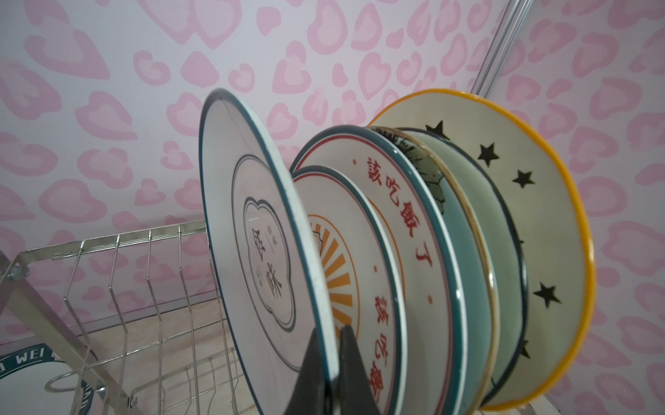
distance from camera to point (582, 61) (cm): 42.3
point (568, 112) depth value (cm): 44.9
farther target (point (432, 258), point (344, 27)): point (344, 27)
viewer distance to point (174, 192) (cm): 40.8
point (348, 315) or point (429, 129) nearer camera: point (348, 315)
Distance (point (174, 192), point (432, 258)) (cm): 44.5
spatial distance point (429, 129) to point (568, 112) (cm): 48.6
